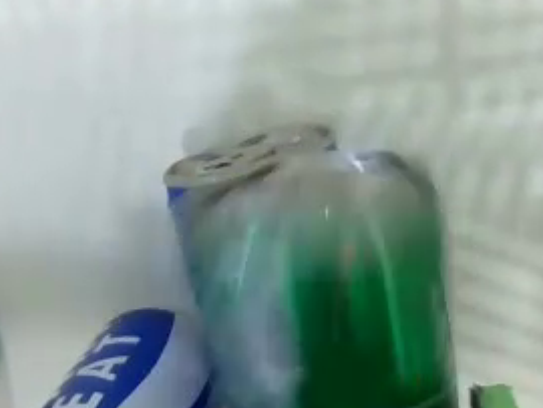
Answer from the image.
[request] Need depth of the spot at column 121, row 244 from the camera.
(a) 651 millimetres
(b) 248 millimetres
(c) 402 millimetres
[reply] b
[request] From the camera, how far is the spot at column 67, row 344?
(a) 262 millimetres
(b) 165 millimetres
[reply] a
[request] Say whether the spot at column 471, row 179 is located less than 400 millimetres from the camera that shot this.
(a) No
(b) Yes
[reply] b
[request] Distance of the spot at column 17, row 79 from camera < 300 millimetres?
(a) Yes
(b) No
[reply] a
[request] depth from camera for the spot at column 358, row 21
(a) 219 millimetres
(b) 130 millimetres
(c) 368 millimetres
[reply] a
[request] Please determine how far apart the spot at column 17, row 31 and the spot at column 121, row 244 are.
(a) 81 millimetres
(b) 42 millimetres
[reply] a
